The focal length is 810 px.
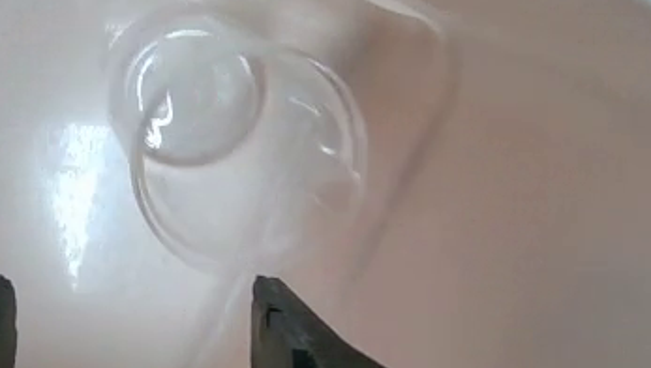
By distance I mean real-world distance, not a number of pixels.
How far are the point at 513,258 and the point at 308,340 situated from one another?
0.100 metres

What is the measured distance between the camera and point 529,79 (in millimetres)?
205

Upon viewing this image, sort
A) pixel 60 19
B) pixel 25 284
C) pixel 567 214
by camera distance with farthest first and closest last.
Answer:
1. pixel 25 284
2. pixel 60 19
3. pixel 567 214

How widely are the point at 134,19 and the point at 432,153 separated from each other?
9.6cm

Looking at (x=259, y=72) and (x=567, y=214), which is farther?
(x=259, y=72)

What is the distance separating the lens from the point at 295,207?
274 mm

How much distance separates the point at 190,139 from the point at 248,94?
2.4 cm

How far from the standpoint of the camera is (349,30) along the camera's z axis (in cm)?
26.0

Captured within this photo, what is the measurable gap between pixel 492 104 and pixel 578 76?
0.108 feet

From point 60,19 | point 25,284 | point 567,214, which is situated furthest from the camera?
point 25,284

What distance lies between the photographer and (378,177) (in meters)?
0.250

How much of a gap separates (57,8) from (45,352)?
0.117 meters

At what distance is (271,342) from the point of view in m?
0.118

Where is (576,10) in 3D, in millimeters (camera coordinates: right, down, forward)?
(42, -30, 151)

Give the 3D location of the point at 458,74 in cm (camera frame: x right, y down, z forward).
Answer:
(3.5, -3.0, 23.0)

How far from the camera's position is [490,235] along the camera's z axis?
0.207m

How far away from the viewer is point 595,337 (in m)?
0.174

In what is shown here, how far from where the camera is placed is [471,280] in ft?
0.678

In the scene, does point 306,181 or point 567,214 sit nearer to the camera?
point 567,214

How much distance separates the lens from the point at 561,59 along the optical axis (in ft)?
0.617

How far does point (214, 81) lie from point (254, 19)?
23mm

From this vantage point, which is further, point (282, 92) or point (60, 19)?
point (282, 92)

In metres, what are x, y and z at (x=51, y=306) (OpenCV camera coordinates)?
(-0.092, 0.041, 0.260)
